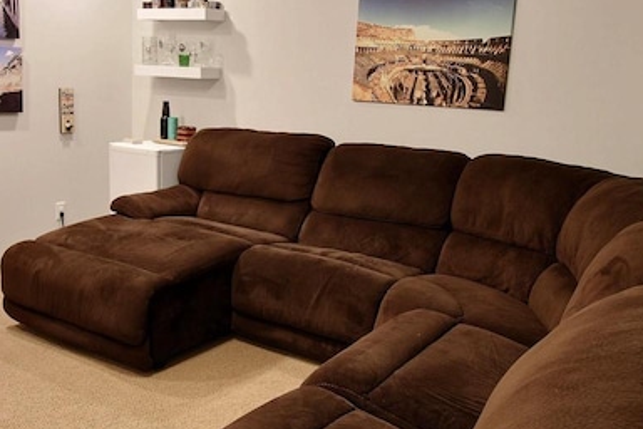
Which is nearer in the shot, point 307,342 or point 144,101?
point 307,342

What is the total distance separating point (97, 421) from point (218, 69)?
9.94 ft

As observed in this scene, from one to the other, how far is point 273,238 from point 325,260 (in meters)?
0.55

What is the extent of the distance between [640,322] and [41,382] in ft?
8.11

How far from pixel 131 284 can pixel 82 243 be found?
0.56 m

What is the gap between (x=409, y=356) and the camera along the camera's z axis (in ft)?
6.96

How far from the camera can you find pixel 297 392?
5.98 feet

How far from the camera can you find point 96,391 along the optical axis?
279 cm

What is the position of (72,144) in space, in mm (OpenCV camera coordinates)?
(-1833, -513, 4883)

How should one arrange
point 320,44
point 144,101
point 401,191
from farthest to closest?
point 144,101 → point 320,44 → point 401,191

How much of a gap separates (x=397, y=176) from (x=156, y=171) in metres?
1.80

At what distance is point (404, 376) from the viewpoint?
76.9 inches

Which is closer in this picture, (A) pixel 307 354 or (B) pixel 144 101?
(A) pixel 307 354

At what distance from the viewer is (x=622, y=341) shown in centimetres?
105

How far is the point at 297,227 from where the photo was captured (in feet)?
12.6

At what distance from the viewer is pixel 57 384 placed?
2816mm

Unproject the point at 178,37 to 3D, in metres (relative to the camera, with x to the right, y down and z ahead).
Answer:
(-1.09, -1.34, 5.11)

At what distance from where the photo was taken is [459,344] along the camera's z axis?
2244mm

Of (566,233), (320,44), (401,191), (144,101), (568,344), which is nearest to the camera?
(568,344)

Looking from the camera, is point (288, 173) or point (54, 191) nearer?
point (288, 173)

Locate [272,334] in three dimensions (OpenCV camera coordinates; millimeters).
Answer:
(-244, 586, 3298)

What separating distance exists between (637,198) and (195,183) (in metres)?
2.58

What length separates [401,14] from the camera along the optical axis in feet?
13.8
